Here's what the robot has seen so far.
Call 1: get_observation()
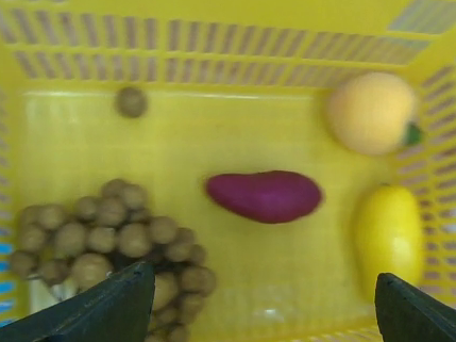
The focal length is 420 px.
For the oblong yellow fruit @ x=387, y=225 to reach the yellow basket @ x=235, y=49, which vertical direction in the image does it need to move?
up

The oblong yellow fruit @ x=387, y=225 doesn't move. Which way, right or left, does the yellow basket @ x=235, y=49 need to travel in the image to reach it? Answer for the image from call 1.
right

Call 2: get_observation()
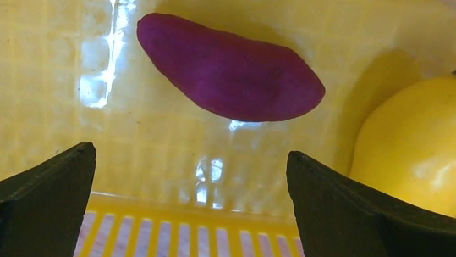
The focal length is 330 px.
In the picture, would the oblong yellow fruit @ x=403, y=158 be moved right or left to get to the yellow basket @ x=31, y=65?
left

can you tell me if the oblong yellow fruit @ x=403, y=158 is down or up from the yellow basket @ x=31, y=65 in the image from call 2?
down

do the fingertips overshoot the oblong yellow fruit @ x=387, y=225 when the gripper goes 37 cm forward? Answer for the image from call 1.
yep

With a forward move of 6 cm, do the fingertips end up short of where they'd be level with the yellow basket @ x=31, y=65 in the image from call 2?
yep

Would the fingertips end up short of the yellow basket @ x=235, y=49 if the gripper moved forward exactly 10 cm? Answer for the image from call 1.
yep

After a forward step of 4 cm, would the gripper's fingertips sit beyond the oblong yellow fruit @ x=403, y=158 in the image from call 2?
yep

